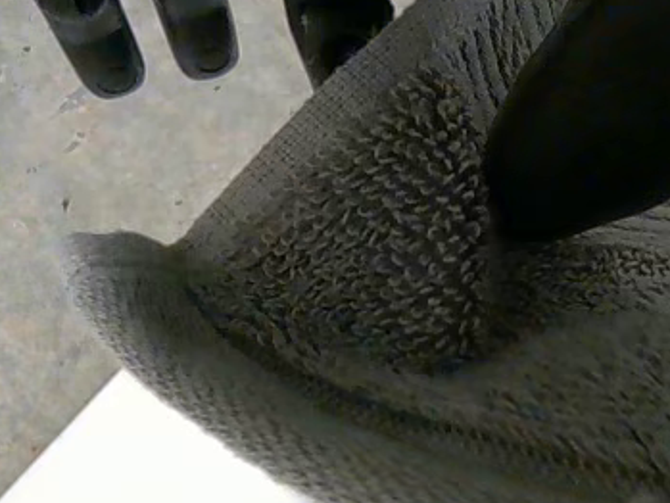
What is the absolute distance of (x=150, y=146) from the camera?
535mm

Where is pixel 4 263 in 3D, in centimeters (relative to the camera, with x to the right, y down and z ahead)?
(-20.4, 0.9, 49.9)

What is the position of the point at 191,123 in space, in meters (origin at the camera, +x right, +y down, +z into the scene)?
(-0.098, -0.089, 0.547)

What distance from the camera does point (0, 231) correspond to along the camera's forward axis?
49.8 cm

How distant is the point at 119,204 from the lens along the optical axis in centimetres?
52.7

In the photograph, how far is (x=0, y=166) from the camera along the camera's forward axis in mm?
497

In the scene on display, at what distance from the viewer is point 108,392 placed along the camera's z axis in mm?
504

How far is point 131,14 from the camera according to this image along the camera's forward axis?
52.9 centimetres

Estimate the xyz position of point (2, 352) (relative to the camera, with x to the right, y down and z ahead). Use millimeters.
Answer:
(-207, 64, 499)

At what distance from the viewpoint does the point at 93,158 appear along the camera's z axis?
1.705ft

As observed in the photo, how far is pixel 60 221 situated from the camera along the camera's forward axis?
0.512 meters

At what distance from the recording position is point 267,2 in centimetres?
56.9
